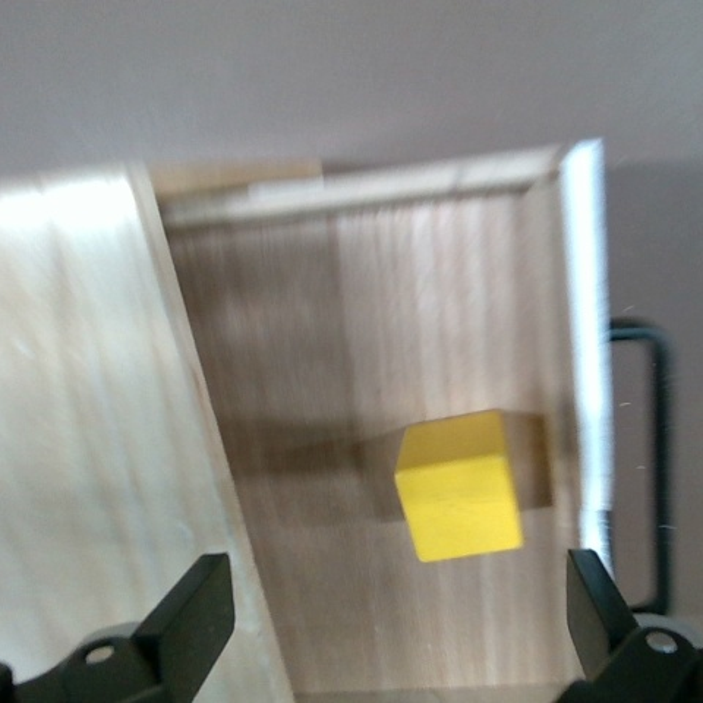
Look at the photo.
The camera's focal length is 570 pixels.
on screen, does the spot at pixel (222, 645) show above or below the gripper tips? below
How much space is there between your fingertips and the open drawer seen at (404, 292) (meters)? 0.135 meters
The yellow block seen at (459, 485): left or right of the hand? right
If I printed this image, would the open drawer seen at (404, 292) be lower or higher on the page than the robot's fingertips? higher
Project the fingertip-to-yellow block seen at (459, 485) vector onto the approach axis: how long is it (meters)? 0.084 meters
